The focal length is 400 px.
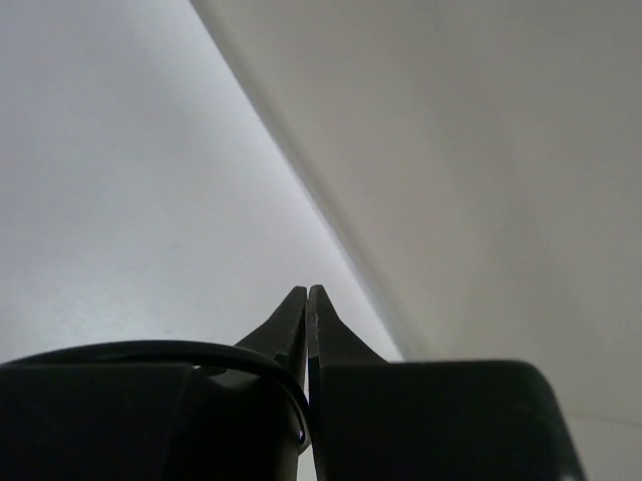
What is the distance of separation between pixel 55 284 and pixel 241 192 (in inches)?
9.20

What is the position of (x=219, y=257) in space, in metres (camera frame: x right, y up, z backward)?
(-0.128, -0.017, -0.491)

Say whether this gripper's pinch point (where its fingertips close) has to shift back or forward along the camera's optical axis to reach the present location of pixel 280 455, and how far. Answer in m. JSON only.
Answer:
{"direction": "back", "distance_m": 0.085}

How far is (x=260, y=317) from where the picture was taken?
516 mm

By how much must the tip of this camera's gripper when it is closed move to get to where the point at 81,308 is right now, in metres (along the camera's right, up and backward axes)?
(-0.233, -0.045, -0.239)

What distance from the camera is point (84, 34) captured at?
16.66 inches

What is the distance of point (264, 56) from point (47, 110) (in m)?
0.265

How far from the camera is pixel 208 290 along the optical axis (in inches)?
18.70

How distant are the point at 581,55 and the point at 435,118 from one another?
14.4 centimetres

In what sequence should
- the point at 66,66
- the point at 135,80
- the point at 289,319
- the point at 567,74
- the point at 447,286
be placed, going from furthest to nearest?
the point at 447,286 > the point at 135,80 > the point at 66,66 > the point at 567,74 > the point at 289,319

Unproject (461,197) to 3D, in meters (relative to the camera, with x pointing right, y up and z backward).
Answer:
(0.170, 0.056, -0.485)

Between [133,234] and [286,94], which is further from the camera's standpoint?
[286,94]

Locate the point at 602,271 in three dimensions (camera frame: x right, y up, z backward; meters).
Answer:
(0.313, -0.031, -0.439)

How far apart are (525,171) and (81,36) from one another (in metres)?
0.497

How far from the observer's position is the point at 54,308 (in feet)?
1.225

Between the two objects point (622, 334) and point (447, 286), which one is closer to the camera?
point (622, 334)

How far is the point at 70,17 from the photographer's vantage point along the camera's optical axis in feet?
1.364

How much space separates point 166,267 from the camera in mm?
446

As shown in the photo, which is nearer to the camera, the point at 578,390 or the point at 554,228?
the point at 554,228

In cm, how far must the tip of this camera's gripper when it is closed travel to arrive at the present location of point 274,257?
39.8

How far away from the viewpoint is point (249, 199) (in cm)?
52.9

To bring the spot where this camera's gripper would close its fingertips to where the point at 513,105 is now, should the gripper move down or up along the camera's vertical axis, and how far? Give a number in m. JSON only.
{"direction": "up", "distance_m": 0.155}

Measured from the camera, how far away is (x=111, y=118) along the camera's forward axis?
0.430 meters

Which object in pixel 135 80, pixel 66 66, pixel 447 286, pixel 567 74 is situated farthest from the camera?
pixel 447 286

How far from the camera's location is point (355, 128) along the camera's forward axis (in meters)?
0.512

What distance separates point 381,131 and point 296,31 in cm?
15.8

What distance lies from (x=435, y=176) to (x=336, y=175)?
155mm
